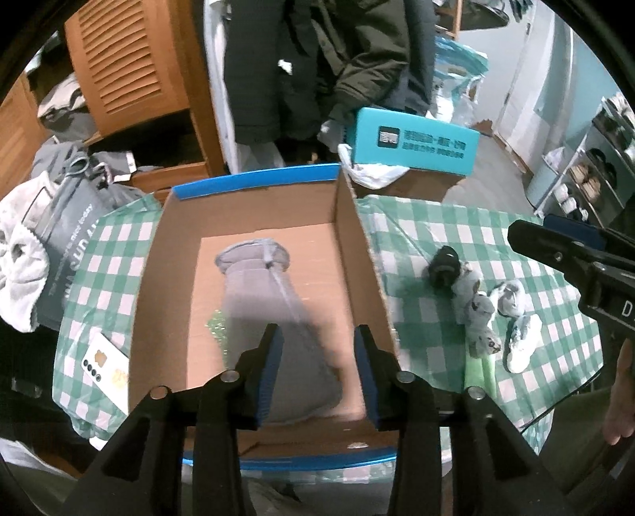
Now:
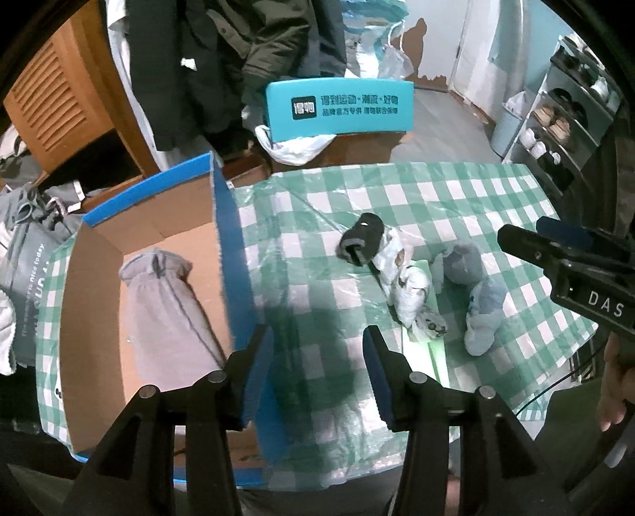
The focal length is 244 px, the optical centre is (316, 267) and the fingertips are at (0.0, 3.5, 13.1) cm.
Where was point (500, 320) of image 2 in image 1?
[534, 348]
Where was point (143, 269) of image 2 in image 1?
[254, 256]
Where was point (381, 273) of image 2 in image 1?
[457, 297]
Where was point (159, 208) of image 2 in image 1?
[266, 200]
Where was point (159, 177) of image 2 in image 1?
[278, 171]
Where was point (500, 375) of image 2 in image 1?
[529, 391]
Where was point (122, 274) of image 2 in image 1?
[222, 257]
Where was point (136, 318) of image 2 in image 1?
[239, 303]
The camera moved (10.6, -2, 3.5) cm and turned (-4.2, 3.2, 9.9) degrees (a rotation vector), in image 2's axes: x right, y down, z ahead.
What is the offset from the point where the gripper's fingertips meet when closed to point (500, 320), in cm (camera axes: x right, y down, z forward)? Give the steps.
Same point in image 1: (534, 348)
Lens distortion: too large to triangulate
Depth: about 22.1 cm
Right of the camera: about 21.7 cm
Down from the camera: about 6.3 cm
From the fingertips = (right, down, depth) - fingertips = (21.7, 6.3, 22.1) - (0.0, 3.5, 13.1) = (21.7, 2.8, 9.0) cm
Would the fingertips close on that exact spot? no
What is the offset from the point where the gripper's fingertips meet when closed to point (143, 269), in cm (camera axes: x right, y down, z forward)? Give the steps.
Same point in image 1: (254, 256)
Lens distortion: too large to triangulate
Depth: about 22.2 cm
Right of the camera: about -19.2 cm
Down from the camera: about 0.2 cm
From the fingertips = (right, down, depth) - fingertips = (-19.2, 0.2, 22.2) - (0.0, 3.5, 13.1) = (-19.2, -3.3, 9.1) cm
Would the fingertips close on that exact spot? no
